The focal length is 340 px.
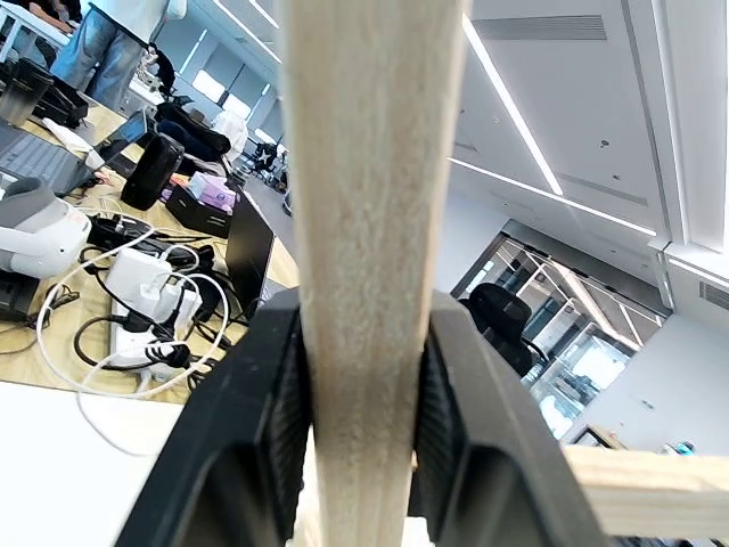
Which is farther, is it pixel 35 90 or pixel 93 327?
pixel 35 90

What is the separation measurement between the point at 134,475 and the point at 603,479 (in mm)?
458

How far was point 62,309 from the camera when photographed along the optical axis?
1.689 feet

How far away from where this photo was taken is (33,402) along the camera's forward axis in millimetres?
380

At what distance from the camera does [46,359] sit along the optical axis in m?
0.432

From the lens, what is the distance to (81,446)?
375mm

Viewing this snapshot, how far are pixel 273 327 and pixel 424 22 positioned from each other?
5.6cm

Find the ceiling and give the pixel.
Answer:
(568, 115)

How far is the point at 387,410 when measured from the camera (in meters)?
0.071

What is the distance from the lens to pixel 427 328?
6.8cm

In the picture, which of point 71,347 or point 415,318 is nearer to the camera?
point 415,318

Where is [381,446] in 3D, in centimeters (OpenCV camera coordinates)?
(0.4, 3.6, 7.6)

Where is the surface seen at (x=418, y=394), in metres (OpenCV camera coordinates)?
(0.011, 0.023, 0.069)

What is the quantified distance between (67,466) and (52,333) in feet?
0.683

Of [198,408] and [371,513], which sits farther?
[371,513]

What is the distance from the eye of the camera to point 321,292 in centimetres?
6.0

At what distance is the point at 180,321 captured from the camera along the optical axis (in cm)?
57.1

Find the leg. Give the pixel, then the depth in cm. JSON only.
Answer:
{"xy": [371, 171], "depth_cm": 5.3}

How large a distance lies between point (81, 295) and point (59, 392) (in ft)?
0.704
